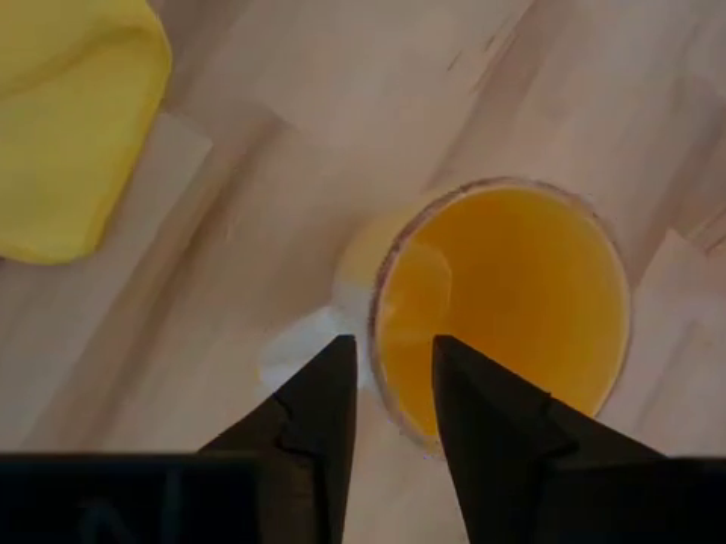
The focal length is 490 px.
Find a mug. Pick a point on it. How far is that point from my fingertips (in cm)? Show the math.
Where the fingertips would meet: pixel (399, 363), depth: about 11.0 cm
Mug: pixel (487, 265), depth: about 19.7 cm
Forward = object depth - fingertip depth = 19.7 - 11.0 = 8.7 cm
Right of the fingertips: about 4.3 cm
Down from the fingertips: about -2.4 cm
Straight-line distance = sqrt(forward^2 + right^2 + down^2) = sqrt(8.7^2 + 4.3^2 + (-2.4)^2) = 10.0 cm
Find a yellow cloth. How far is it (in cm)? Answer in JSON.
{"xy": [15, 83], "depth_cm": 18.1}
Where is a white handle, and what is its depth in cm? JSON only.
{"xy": [309, 334], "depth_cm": 22.9}
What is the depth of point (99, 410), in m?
0.21
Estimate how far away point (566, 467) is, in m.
0.06
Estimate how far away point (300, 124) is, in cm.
21.9
